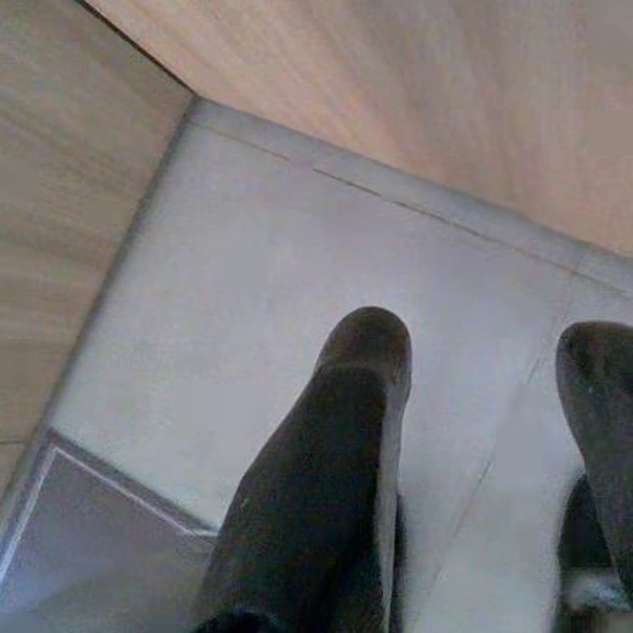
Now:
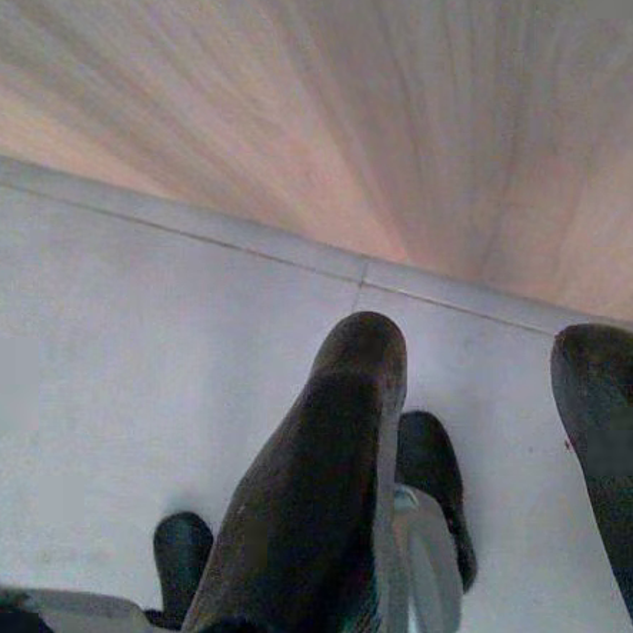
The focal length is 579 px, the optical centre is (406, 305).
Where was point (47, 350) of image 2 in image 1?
[251, 299]
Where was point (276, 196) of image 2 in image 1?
[543, 170]
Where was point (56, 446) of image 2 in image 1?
[249, 390]
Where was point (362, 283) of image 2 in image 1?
[575, 273]
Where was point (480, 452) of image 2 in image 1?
out of view
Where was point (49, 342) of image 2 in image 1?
[254, 291]
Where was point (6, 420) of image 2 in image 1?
[207, 359]
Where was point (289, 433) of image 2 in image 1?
on the gripper
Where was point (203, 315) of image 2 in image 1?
[405, 284]
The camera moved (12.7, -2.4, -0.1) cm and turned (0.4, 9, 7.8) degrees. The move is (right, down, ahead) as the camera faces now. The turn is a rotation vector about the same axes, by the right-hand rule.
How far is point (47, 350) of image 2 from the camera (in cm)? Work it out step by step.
In image 1: (251, 299)
Lens distortion: small
With the camera's turn undone = (251, 299) rotated by (-0.4, -9, -7.8) degrees = (150, 332)
Parallax in x = 150 − 47 = 103 px
Pixels from centre = 150 − 406 = -256 px
Depth = (focal length × move right − pixels from centre × move ahead) ÷ parallax = (579 × 12.7 − (-256) × (-0.1)) ÷ 103 = (7353.3 − 25.6) ÷ 103 = 7327.7 ÷ 103 = 71.1 cm
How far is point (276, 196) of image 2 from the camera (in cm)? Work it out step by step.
In image 1: (543, 170)
Lens distortion: small
With the camera's turn undone = (543, 170) rotated by (-0.4, -9, -7.8) degrees = (431, 166)
Parallax in x = 431 − 276 = 155 px
Pixels from centre = 431 − 406 = 25 px
Depth = (focal length × move right − pixels from centre × move ahead) ÷ parallax = (579 × 12.7 − 25 × (-0.1)) ÷ 155 = (7353.3 − (-2.5)) ÷ 155 = 7355.8 ÷ 155 = 47.5 cm
